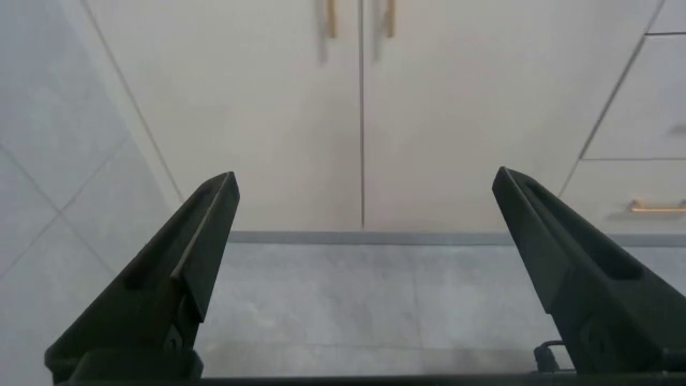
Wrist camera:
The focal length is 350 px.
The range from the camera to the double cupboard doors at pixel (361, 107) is 58.3 cm.
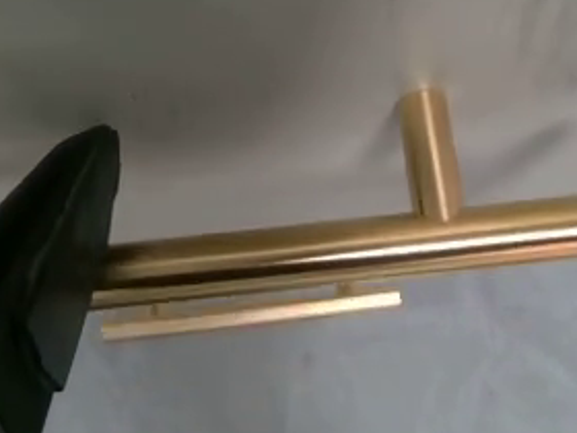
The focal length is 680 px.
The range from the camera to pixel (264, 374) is 54.3 cm.
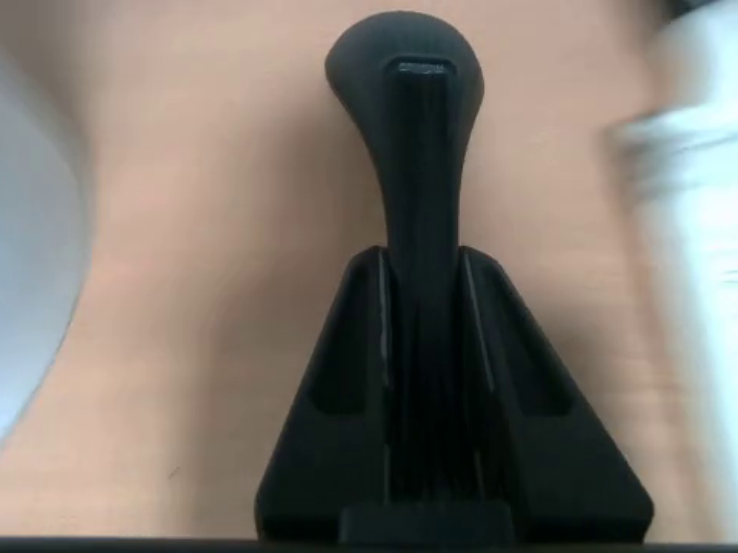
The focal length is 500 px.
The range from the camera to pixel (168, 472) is 14.9 cm.
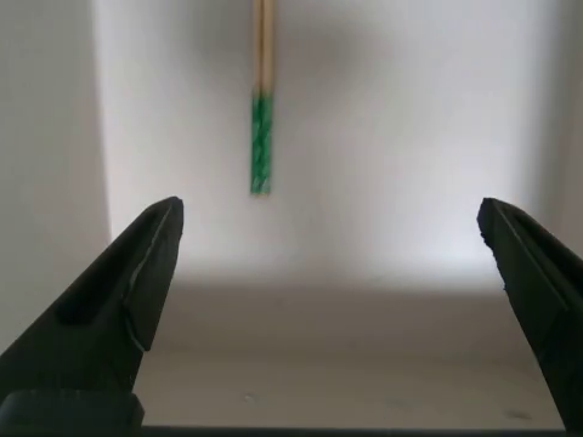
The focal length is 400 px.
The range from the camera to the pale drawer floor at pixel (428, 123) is 28.1 cm.
